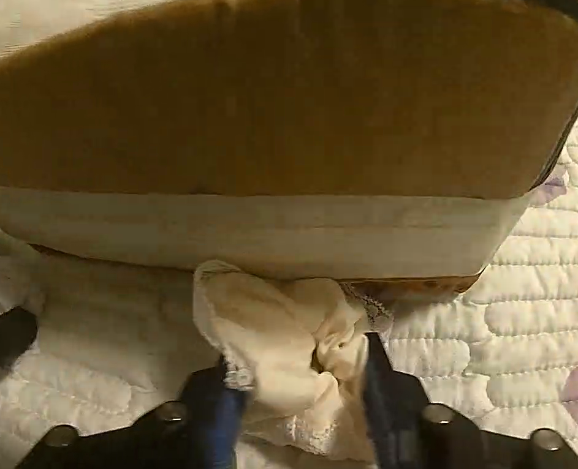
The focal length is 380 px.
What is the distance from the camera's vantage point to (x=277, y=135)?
2.70 inches

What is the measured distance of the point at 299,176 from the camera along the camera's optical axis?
78 mm

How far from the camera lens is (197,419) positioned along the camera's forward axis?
0.258 ft

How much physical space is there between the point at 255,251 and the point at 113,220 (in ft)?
0.142

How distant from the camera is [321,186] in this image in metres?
0.080

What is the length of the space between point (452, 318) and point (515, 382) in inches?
1.35

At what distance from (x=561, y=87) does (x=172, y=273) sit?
0.147m

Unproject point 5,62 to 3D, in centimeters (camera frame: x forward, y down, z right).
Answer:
(5.7, -3.7, -6.0)

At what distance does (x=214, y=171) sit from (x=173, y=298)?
84 millimetres

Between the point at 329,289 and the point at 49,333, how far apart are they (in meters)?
0.129

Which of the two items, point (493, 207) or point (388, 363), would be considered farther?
point (388, 363)

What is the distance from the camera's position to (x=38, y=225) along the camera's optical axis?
0.115 m

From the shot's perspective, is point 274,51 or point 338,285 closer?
point 274,51

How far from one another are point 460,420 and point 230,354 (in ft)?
0.201

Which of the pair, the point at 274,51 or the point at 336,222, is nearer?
the point at 274,51

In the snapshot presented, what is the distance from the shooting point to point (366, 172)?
0.074 metres

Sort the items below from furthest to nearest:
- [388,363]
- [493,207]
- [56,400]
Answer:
[56,400], [388,363], [493,207]

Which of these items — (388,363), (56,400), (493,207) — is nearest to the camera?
(493,207)

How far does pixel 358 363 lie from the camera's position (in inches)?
4.24

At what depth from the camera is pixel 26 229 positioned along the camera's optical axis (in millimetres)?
121

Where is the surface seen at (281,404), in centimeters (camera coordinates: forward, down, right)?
(9.6, 4.6, -0.2)

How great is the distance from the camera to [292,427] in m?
0.102

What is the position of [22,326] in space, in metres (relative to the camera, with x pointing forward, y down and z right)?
(0.138, 0.041, -0.122)
